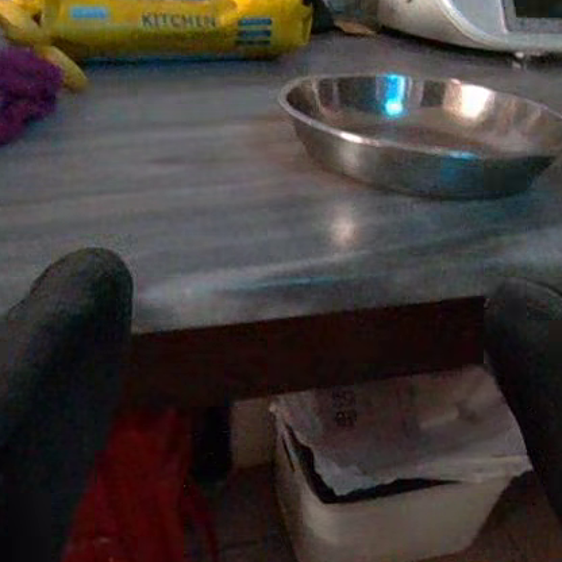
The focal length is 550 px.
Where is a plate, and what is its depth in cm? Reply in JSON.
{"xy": [422, 134], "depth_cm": 32.7}
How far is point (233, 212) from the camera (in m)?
0.239
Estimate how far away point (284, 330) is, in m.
0.206
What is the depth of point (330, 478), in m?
0.637
